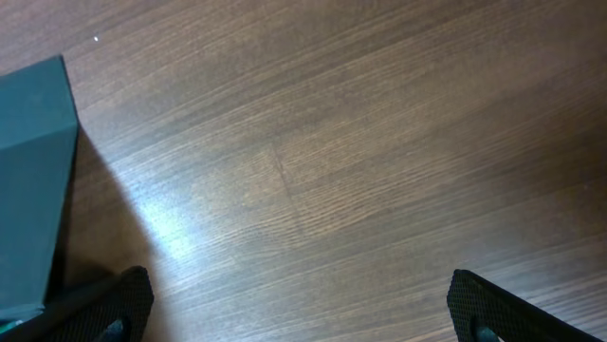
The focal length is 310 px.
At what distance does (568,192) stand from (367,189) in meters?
0.171

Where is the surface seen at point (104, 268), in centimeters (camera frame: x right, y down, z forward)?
(-20.9, 10.5, 32.6)

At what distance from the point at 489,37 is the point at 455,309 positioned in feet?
0.880

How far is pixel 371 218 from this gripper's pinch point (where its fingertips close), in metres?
0.204

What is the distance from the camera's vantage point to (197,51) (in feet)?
1.006

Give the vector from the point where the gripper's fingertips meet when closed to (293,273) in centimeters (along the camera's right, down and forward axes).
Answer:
(-0.7, 6.5, 20.4)

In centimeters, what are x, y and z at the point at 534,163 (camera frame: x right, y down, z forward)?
(20.5, -0.5, 26.7)

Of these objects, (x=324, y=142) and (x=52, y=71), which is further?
(x=52, y=71)

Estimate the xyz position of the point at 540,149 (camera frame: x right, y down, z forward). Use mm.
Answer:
(209, -18, 266)

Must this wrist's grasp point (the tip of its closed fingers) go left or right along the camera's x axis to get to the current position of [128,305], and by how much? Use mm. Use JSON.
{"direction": "left", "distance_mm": 47}

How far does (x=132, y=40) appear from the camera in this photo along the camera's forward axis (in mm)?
316

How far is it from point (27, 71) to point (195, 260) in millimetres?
278

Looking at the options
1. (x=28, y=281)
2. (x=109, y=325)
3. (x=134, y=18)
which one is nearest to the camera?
(x=109, y=325)

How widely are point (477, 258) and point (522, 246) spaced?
3.9 centimetres

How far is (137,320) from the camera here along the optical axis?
8.8 cm

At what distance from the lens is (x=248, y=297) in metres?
0.305

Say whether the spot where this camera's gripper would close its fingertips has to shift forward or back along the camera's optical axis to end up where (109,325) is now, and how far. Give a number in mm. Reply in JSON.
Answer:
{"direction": "back", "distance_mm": 19}

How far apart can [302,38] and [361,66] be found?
6.3 cm

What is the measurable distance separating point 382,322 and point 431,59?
247 mm

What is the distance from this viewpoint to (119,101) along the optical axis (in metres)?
0.320

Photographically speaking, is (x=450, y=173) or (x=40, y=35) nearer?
(x=450, y=173)

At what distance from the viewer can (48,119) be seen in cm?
33.2

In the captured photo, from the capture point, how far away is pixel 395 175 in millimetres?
284

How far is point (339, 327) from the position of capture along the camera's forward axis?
0.293 meters

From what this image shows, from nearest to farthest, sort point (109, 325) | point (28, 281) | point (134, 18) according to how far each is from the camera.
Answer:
point (109, 325)
point (28, 281)
point (134, 18)

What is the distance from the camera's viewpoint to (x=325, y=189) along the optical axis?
0.293 metres
